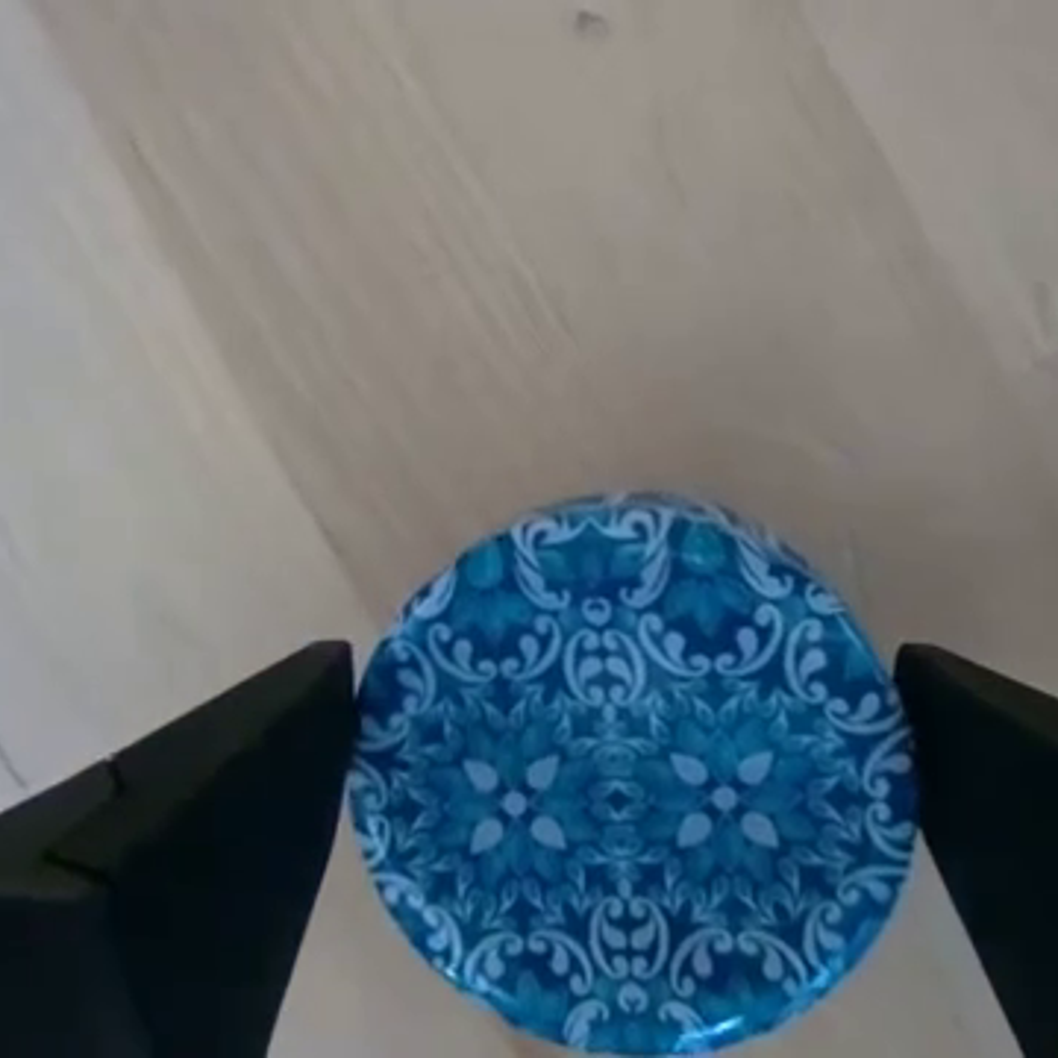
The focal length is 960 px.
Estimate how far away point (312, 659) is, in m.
0.099
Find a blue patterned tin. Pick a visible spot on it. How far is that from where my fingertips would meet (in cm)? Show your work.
Where the fingertips would meet: at (638, 684), depth ≈ 10.9 cm
Blue patterned tin: at (621, 771), depth ≈ 10.0 cm
Ahead = object depth − fingertip depth = 10.0 − 10.9 = -0.9 cm
Right of the fingertips ≈ -0.3 cm
Down from the fingertips ≈ 0.8 cm
Straight-line distance = √(ahead² + right² + down²) = √((-0.9)² + (-0.3)² + 0.8²) = 1.2 cm
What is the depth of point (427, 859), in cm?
10.3
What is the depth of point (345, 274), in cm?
13.3
